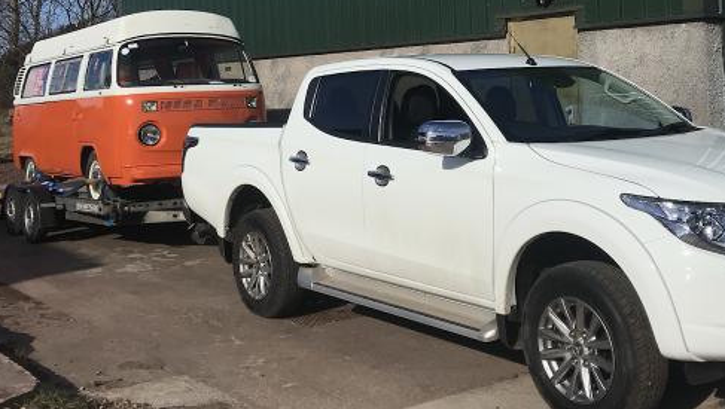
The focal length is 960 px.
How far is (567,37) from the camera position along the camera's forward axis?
11.7 m

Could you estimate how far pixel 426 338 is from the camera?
6677 mm

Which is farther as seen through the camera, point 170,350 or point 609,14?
point 609,14

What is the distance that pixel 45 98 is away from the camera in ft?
40.8

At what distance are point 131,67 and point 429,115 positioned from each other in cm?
545

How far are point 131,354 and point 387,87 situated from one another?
2534 millimetres

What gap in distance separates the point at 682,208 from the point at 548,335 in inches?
39.8

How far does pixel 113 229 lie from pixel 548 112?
822 centimetres

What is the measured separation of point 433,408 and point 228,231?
3.00m

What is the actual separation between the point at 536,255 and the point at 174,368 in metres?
2.54

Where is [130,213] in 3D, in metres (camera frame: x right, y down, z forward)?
(-2.52, 0.10, 10.40)

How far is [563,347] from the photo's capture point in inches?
193

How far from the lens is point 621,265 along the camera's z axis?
4.51 meters

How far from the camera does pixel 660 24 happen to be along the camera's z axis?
34.8 ft

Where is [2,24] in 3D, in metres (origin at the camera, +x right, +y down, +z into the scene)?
(-14.44, -7.22, 38.34)

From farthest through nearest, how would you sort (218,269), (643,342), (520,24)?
(520,24)
(218,269)
(643,342)

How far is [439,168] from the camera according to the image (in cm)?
555

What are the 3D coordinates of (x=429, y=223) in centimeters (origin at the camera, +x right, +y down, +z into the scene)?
(39, 11, 561)

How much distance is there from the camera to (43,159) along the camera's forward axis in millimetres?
12607

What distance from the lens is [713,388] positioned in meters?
5.40

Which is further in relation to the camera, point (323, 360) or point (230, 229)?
point (230, 229)

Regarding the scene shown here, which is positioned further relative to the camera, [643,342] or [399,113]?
[399,113]

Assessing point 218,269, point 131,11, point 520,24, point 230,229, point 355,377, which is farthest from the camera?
point 131,11
